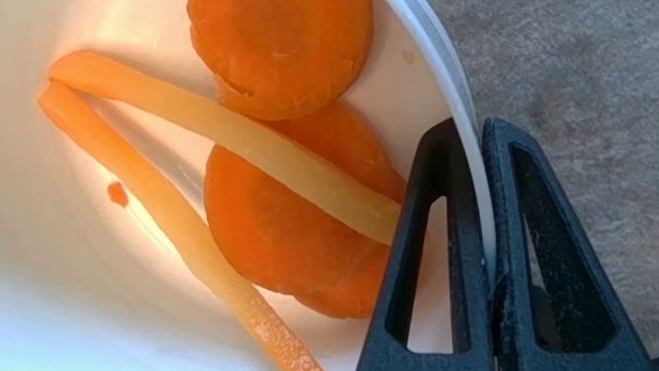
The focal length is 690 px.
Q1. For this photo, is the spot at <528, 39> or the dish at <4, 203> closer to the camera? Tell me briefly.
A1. The dish at <4, 203> is closer to the camera.

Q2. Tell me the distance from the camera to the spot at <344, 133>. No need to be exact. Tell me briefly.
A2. Around 14 cm.

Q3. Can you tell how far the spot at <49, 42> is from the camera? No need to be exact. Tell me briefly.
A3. Somewhere near 15 cm.

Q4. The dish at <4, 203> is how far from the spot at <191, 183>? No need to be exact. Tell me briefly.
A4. I get 4 cm.

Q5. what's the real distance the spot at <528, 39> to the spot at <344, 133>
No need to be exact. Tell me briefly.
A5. Roughly 62 cm in a straight line.

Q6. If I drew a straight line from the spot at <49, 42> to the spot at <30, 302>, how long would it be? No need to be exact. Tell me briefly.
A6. My estimate is 5 cm.

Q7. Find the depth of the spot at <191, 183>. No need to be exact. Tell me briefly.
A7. I'd say 15 cm.

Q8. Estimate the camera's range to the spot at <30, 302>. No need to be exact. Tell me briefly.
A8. That's 15 cm.

